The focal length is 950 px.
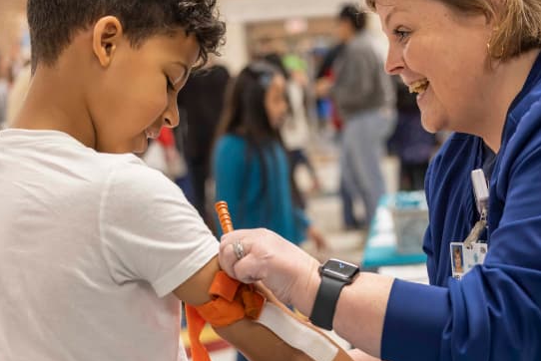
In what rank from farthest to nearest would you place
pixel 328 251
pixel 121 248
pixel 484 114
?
pixel 328 251 > pixel 484 114 > pixel 121 248

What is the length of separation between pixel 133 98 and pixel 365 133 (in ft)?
22.6

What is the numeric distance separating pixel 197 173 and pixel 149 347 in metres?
5.86

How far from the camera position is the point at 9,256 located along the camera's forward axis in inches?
45.6

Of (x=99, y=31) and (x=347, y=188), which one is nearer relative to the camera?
(x=99, y=31)

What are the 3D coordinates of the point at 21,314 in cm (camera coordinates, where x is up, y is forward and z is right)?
(-16, 117, -30)

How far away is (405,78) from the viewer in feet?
4.73

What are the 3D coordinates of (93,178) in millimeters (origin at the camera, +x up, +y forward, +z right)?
(3, 1127, -208)

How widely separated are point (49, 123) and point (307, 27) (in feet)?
61.4

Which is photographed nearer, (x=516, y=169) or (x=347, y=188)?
(x=516, y=169)

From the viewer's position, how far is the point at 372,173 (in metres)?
8.00

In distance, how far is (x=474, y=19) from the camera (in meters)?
1.33

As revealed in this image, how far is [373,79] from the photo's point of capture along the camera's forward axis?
26.0 ft

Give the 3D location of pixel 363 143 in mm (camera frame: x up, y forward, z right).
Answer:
(317, 8014, 792)

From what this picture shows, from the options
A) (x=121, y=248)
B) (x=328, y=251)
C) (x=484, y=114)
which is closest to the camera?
(x=121, y=248)

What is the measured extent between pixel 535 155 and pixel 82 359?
611mm

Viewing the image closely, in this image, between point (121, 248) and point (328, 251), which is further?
point (328, 251)

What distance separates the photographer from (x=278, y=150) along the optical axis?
417cm

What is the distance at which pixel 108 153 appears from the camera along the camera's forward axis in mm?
1211

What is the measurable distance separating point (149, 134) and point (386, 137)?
25.3 feet

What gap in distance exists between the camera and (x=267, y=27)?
772 inches

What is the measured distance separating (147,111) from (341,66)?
22.8 feet

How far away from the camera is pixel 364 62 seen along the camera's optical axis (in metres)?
7.90
